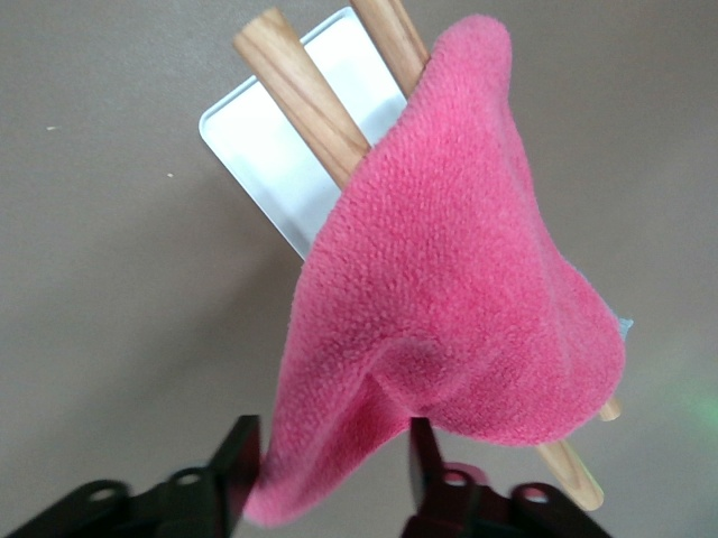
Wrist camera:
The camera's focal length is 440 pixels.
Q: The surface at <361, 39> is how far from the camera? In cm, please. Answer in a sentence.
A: From the lens, the surface at <361, 39> is about 22.8 centimetres away.
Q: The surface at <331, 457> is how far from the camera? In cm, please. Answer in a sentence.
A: From the lens, the surface at <331, 457> is about 14.2 centimetres away.
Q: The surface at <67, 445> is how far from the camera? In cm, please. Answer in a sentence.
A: From the lens, the surface at <67, 445> is about 25.3 centimetres away.
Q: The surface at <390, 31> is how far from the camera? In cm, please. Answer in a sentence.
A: From the lens, the surface at <390, 31> is about 13.7 centimetres away.
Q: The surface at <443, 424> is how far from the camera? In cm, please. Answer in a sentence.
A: From the lens, the surface at <443, 424> is about 14.3 centimetres away.
